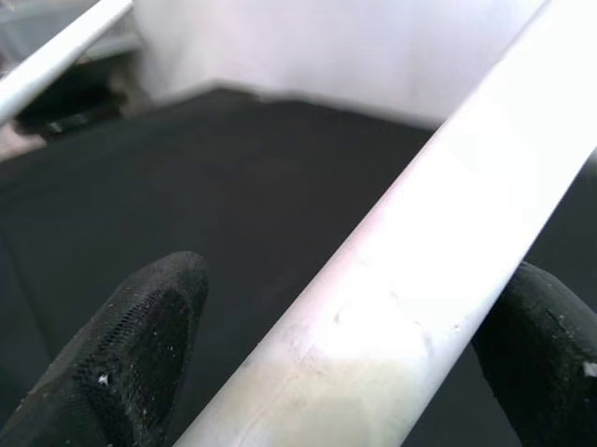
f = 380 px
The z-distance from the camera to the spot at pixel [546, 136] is 3.3 inches.
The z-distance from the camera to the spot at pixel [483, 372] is 3.3 inches.
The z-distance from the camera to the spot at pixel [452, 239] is 2.9 inches.
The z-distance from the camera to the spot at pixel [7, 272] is 11.5 inches.
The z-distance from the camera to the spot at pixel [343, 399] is 2.5 inches.
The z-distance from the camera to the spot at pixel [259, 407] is 2.6 inches.
